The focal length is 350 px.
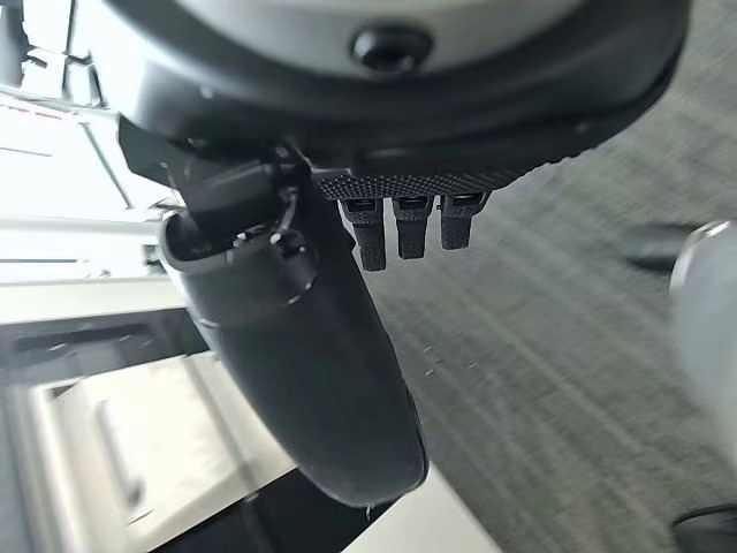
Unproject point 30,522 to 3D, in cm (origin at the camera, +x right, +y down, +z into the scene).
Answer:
(-38.4, 26.7, 38.8)

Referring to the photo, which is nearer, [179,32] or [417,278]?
[179,32]

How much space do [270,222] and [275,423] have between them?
47 mm

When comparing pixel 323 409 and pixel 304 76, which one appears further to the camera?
pixel 323 409

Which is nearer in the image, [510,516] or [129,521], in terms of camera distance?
[129,521]

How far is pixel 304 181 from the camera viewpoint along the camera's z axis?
61 mm

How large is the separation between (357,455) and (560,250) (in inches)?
24.04

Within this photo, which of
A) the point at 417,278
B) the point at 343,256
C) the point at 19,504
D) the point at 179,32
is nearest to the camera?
the point at 179,32

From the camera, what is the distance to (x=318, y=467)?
0.088m

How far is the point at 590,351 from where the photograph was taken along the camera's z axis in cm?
56.8

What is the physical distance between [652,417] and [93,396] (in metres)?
0.841

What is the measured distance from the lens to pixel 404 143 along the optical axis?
53 millimetres

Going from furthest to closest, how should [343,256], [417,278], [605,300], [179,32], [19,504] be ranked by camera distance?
[417,278] > [605,300] > [19,504] > [343,256] > [179,32]

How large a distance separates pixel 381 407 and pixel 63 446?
582 mm

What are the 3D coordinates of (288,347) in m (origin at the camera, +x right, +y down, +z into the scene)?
(-0.015, 0.011, 0.069)

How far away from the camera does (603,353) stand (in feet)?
1.821

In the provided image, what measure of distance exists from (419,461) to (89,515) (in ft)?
1.731

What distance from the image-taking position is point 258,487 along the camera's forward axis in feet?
1.761

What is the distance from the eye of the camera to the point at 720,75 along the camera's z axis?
455 mm

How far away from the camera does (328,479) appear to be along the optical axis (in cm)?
9.1

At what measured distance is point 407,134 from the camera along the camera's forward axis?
0.167 ft

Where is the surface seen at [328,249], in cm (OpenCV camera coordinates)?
(-0.7, -0.8, 6.6)

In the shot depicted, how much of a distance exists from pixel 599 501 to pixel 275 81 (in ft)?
2.471
